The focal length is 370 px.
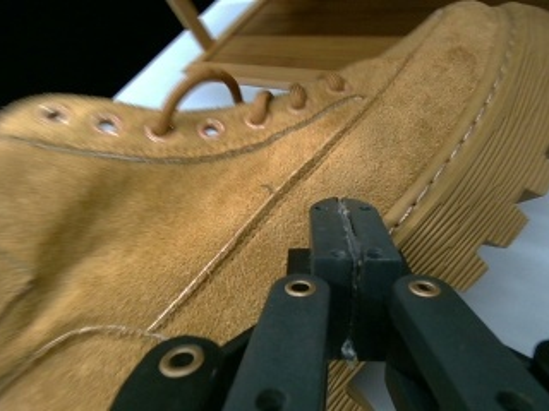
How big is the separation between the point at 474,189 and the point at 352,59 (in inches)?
9.50

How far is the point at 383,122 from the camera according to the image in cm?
17.0

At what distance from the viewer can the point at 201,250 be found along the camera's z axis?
173 mm

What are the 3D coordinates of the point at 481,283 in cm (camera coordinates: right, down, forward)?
(10.1, 3.8, 17.4)

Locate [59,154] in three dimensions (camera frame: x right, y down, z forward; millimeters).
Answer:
(-106, -25, 194)

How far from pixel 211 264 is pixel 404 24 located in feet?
0.944

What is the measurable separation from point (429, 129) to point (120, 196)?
0.152m

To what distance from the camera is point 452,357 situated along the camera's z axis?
52 millimetres

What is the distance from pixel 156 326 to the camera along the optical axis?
0.159 metres

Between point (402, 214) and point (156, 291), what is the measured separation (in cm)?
11.2

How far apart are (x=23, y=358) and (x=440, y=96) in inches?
8.72

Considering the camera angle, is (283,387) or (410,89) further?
(410,89)

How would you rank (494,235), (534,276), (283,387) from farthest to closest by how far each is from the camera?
(534,276)
(494,235)
(283,387)

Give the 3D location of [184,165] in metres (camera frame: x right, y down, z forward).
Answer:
(-0.045, -0.021, 0.195)

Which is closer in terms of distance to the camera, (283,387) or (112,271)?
(283,387)

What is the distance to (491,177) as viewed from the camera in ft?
0.408

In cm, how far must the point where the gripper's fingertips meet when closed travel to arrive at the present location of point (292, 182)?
6.5

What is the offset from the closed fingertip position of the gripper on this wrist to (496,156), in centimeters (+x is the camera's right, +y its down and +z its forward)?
(6.1, -2.4, 1.6)

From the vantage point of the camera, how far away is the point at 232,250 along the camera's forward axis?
0.167 metres

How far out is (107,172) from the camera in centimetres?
19.4

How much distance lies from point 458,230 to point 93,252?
0.168 m

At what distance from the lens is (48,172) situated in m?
0.192

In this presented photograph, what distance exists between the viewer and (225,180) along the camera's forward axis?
7.45 inches

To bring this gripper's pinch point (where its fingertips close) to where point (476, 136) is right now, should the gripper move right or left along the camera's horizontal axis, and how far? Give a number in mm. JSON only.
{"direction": "right", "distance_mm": 54}

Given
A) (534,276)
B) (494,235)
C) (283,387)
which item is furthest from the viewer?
(534,276)

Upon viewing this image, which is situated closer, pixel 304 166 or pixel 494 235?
pixel 494 235

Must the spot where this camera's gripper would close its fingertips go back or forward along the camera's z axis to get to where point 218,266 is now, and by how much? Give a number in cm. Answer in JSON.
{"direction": "forward", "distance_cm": 5.5}
